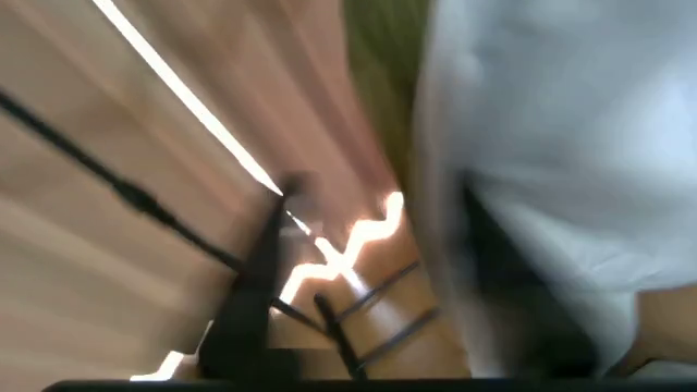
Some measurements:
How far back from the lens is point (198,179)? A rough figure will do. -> In this image, the depth of point (198,179) is roughly 75 centimeters.
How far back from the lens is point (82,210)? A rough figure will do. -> In this image, the depth of point (82,210) is roughly 70 centimeters.
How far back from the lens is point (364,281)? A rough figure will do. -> In this image, the depth of point (364,281) is roughly 109 centimeters.
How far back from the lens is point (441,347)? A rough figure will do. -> In this image, the depth of point (441,347) is roughly 93 centimeters.
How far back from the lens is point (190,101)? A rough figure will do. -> In this image, the depth of point (190,101) is roughly 65 centimeters.
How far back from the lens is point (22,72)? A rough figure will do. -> In this image, the depth of point (22,72) is roughly 52 centimeters.
